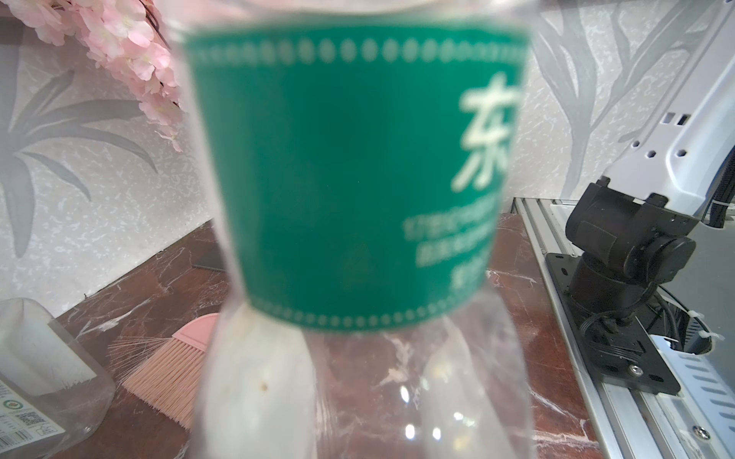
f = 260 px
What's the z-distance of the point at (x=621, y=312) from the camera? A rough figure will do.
Estimated at 29 centimeters.
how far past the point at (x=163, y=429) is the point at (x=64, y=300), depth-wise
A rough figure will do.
By about 18 centimeters.
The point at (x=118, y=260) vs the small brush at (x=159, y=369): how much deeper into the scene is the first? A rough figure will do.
20 centimeters farther.
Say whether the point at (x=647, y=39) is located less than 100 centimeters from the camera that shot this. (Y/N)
Y.
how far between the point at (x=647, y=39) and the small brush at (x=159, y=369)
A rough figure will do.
85 centimeters or so.
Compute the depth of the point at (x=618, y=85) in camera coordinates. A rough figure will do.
Estimated at 46 centimeters.
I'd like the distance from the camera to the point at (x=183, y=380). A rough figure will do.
It's roughly 29 centimeters from the lens.
